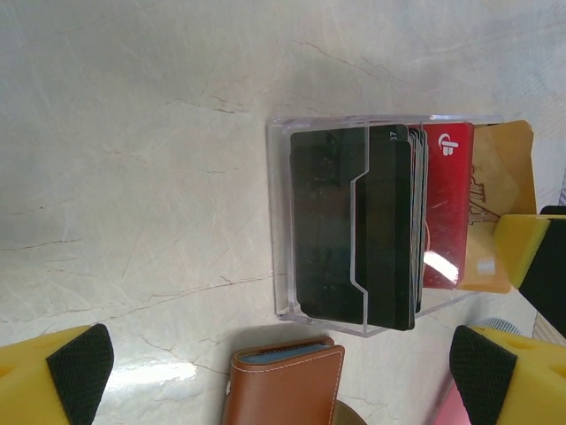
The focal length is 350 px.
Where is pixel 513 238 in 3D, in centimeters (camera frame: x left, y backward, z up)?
(-11.5, -16.8, -1.2)

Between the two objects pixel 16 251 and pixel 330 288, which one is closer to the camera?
pixel 16 251

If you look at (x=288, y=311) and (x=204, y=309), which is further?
(x=288, y=311)

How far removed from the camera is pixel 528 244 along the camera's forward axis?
0.16 meters

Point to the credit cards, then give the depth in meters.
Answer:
[380, 230], 0.157 meters

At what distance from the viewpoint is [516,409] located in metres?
0.07

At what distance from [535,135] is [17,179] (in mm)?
518

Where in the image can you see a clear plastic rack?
(279, 222)

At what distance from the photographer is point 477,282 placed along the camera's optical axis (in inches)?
7.32

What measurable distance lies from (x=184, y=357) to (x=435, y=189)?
145mm

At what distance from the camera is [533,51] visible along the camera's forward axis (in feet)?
1.26

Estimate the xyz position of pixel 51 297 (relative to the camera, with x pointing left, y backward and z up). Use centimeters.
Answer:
(7.9, -12.1, -3.0)

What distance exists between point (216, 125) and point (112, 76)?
0.145 feet

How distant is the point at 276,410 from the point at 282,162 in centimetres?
12.5

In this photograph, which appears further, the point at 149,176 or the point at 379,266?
the point at 379,266

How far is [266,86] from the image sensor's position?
6.55 inches

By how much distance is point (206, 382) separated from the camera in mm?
166

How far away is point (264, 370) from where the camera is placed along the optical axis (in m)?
0.17

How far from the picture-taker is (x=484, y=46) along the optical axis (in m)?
0.31
